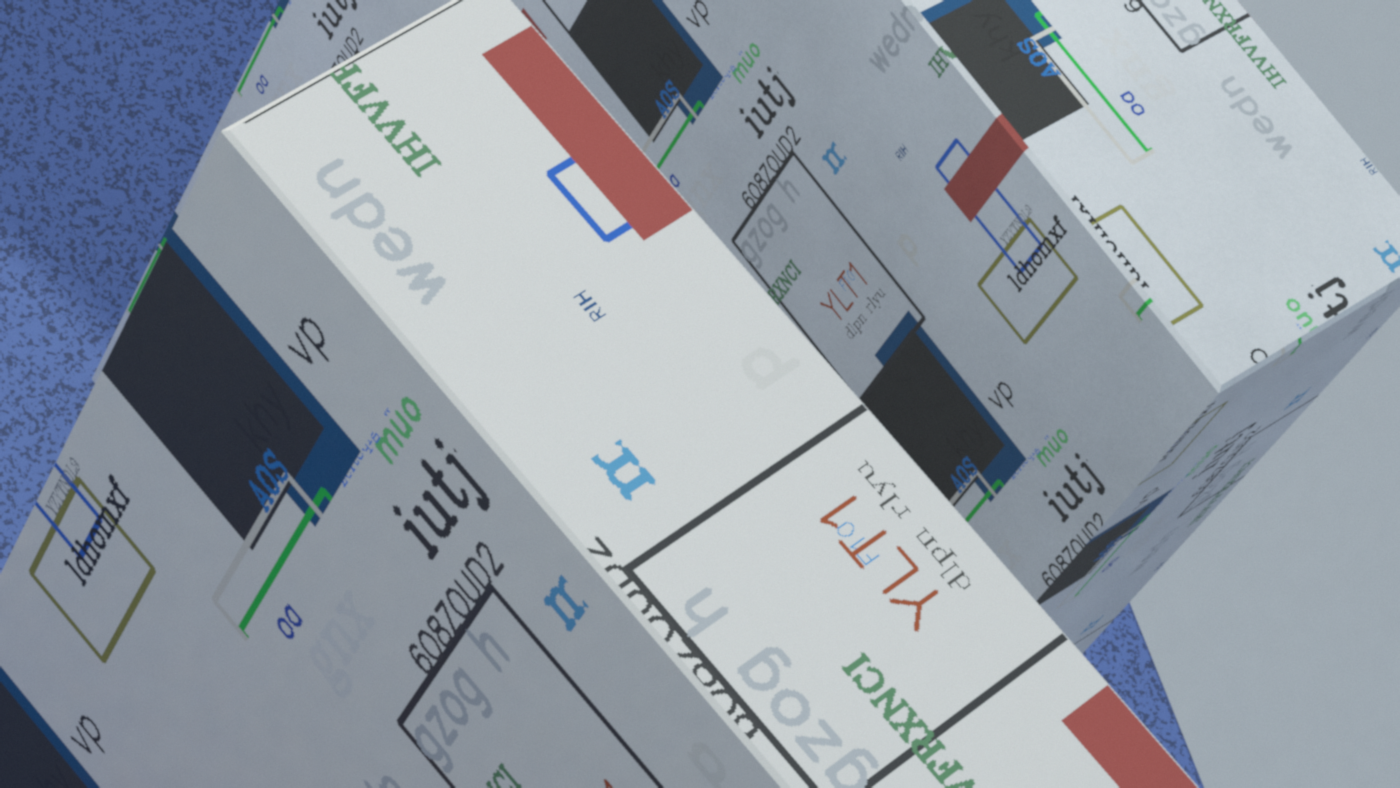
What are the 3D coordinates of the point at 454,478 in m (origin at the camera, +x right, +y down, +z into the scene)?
(-0.036, 0.013, 0.704)

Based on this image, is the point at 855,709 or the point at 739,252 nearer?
the point at 855,709

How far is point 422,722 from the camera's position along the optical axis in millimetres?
742

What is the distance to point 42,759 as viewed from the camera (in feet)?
2.749

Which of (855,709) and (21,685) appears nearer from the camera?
(855,709)

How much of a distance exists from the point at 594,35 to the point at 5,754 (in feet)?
0.545

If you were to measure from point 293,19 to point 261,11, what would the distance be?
0.618 ft

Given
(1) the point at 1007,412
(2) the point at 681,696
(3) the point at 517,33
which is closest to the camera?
(2) the point at 681,696

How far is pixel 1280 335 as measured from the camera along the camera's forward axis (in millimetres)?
774

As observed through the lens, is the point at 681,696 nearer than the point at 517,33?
Yes

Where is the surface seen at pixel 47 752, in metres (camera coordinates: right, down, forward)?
(-0.115, 0.063, 0.835)

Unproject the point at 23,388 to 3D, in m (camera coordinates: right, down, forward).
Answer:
(-0.147, -0.001, 1.031)

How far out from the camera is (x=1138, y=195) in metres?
0.778

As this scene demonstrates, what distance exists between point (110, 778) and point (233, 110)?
0.579 ft

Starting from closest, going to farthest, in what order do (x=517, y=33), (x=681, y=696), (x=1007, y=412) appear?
(x=681, y=696)
(x=517, y=33)
(x=1007, y=412)

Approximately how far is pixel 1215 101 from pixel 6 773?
0.247 meters

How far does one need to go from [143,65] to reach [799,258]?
297 mm

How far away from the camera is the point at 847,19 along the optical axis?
79.5cm

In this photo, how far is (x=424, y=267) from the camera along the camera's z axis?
70.4 centimetres

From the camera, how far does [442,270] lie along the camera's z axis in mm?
705

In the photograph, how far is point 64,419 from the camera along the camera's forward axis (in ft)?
3.382

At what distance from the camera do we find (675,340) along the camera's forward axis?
28.10 inches

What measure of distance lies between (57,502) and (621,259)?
0.126 metres
